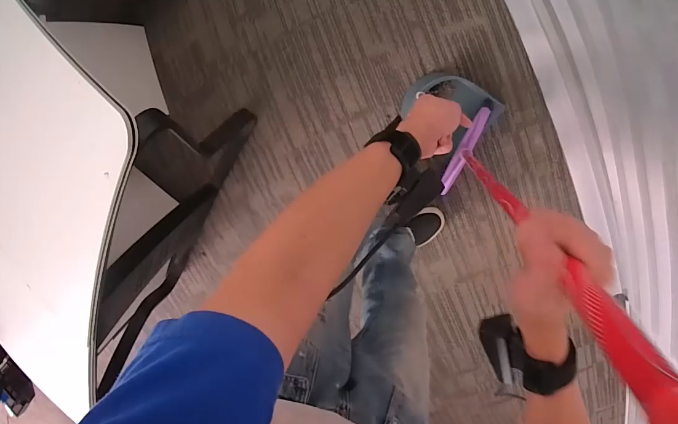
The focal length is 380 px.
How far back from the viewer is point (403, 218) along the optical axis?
0.37 meters

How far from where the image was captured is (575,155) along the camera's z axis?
0.98m

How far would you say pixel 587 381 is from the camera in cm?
123.9

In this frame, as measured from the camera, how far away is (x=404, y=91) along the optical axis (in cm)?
107.3

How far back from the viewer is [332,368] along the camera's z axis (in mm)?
521

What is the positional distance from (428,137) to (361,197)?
13.3 cm

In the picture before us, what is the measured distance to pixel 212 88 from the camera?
118.8 cm

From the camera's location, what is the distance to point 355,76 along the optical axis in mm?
1100

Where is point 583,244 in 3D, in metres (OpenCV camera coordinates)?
(0.155, 0.019, 0.206)

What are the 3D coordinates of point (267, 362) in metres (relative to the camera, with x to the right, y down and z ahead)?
(-0.040, 0.075, 0.183)

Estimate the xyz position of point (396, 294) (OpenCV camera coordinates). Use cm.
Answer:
(12.4, 18.2, 81.5)

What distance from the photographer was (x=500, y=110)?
102.5cm

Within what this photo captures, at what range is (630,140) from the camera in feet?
2.29
